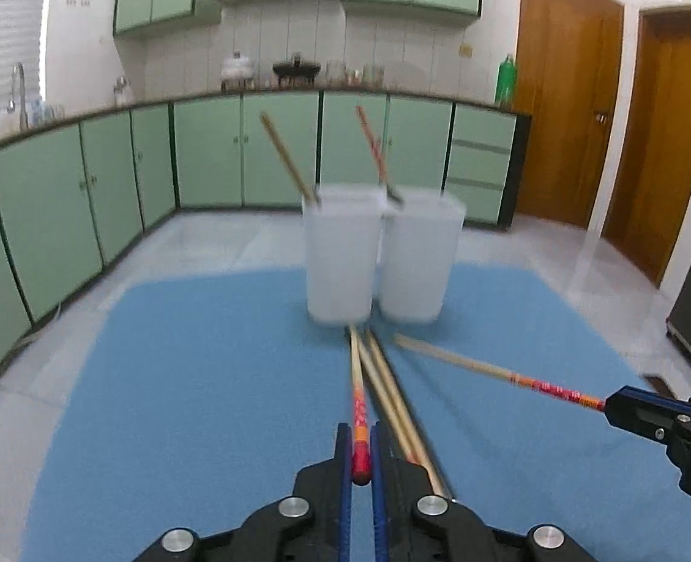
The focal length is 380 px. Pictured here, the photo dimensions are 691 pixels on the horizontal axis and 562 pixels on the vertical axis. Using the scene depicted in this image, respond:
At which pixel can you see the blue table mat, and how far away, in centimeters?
[189,410], 26.7 centimeters

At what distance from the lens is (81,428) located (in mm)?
235

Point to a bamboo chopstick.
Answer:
[358,404]

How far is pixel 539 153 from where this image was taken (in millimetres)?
2341

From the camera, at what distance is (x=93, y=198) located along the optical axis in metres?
1.351

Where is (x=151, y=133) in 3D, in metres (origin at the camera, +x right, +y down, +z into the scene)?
(-1.069, -0.854, 1.780)

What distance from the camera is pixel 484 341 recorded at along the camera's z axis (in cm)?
36.3

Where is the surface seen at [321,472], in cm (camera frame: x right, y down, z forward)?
(-0.6, 4.9, 8.8)

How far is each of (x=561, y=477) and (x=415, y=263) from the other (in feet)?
0.741

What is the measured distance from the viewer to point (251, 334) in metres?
0.357

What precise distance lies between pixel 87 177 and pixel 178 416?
1.525 m

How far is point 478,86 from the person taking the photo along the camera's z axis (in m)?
2.192

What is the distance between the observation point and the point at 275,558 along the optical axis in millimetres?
54

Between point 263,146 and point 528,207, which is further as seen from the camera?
point 528,207

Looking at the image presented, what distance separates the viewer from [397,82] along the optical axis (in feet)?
7.344

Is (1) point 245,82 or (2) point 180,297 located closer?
(2) point 180,297

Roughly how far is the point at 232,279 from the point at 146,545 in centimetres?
32.9

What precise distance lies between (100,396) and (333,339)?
0.751ft

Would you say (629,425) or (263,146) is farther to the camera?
(263,146)
